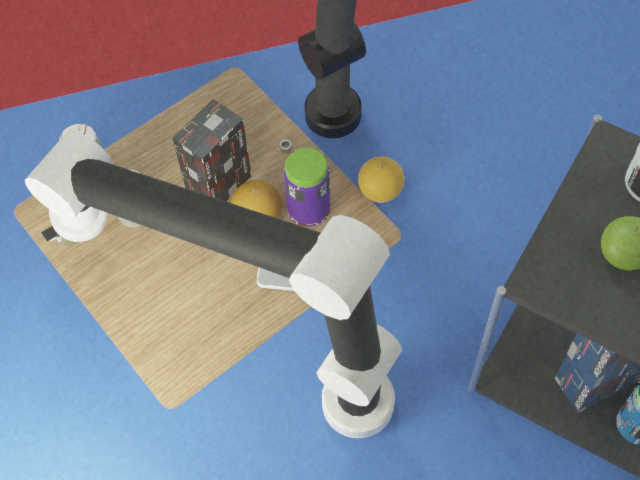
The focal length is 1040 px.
1. Find which of the point at (224, 147) and the point at (191, 70) lies farther from the camera. Answer in a sentence.
The point at (191, 70) is deeper.
2. The jar located at (307, 186) — depth? Round it. Answer in a sentence.
That's 5 ft.
3. Compare the depth of the box located at (213, 152) and the point at (573, 239); which is closer to the camera? Answer in a sentence.
The point at (573, 239) is the nearer one.
4. Calculate the distance from the box located at (213, 152) to the point at (191, 70). Round it. Tell me briefly.
approx 1 ft
5. Guess how far the point at (272, 194) is from the lens. Round it. Answer in a sentence.
It's 5 ft away.
6. depth of the point at (311, 250)
Round it. Answer in a sentence.
I'd say 4 ft.
7. Between the point at (396, 190) and the point at (224, 147), what's the distance? Round it. Tell me briefly.
About 1 ft apart.
